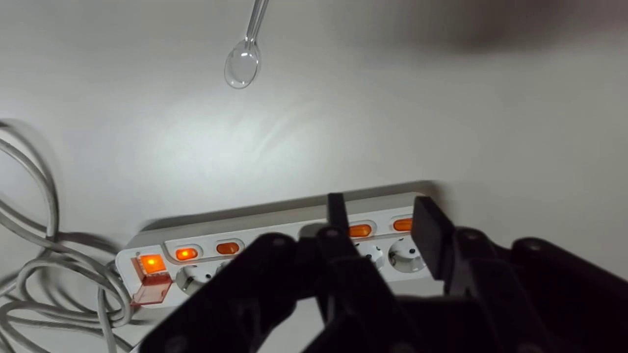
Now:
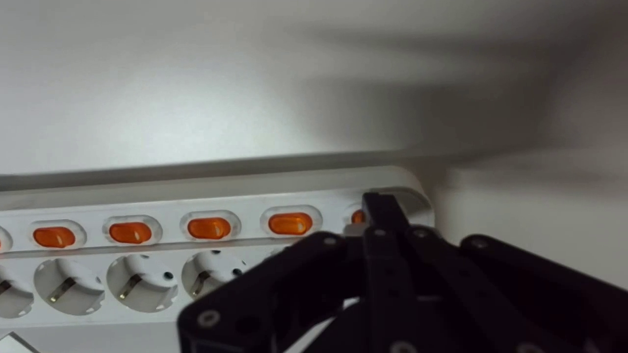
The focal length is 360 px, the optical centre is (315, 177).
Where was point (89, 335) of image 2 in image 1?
hidden
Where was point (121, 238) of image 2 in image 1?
hidden
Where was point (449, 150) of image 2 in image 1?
[448, 181]
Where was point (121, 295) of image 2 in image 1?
hidden
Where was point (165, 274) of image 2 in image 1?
hidden
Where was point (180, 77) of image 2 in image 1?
[293, 154]
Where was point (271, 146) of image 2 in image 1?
[344, 187]
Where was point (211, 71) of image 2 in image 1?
[310, 149]
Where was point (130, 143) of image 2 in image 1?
[264, 191]
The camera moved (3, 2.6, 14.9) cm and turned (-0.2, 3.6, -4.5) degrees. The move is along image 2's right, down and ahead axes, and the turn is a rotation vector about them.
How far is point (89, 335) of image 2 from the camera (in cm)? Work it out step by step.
Match in image 1: hidden, so can't triangulate
Estimated depth ≈ 26.3 cm
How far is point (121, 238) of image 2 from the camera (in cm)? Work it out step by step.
Match in image 1: hidden, so can't triangulate
Estimated depth ≈ 19.1 cm
